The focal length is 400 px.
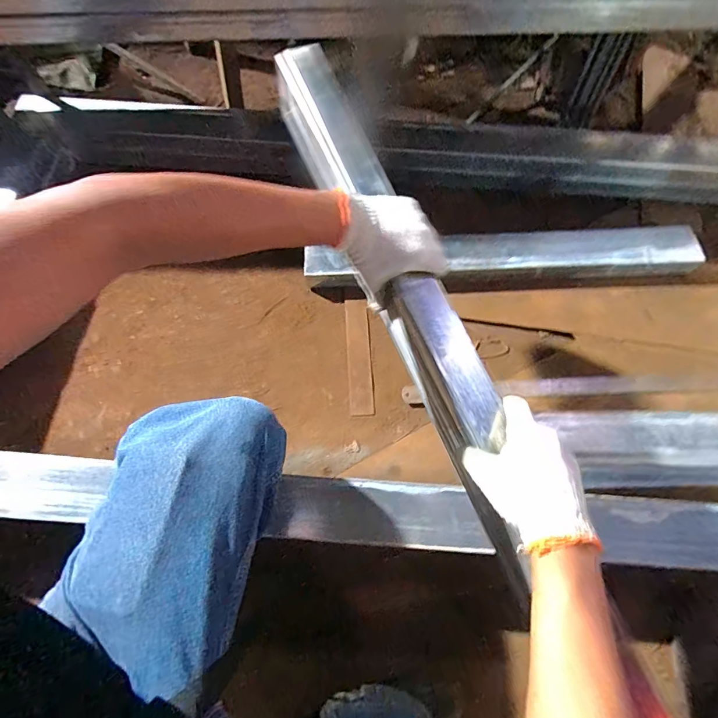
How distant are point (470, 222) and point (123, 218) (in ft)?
3.285

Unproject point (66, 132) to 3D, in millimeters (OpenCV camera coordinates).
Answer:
(-763, -590, 1046)

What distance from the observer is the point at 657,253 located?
944 mm

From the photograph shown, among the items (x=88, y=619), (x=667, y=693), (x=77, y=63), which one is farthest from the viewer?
(x=77, y=63)

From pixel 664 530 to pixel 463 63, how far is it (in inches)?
50.82

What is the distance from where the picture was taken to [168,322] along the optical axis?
929 millimetres

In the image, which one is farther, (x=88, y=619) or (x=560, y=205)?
(x=560, y=205)

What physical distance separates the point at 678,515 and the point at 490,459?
19.63 inches

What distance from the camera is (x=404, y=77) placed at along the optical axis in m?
1.286

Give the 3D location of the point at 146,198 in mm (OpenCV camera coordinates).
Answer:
(-163, -123, 308)

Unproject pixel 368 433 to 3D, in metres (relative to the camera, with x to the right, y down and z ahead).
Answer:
(0.020, 0.156, 0.844)

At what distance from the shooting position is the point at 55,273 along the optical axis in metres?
0.275

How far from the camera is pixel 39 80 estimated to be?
1.133 meters

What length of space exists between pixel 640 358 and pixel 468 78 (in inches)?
37.22

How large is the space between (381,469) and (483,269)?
51.4cm

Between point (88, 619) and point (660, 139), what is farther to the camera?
point (660, 139)

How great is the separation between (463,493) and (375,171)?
51.3 centimetres

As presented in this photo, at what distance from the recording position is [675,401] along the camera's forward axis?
843 millimetres

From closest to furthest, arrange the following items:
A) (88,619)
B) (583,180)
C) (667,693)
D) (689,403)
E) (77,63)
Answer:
1. (88,619)
2. (667,693)
3. (689,403)
4. (583,180)
5. (77,63)

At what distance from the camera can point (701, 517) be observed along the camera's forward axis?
655mm

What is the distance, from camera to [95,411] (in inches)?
34.16

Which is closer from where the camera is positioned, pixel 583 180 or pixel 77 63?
pixel 583 180

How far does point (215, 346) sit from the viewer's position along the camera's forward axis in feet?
2.996
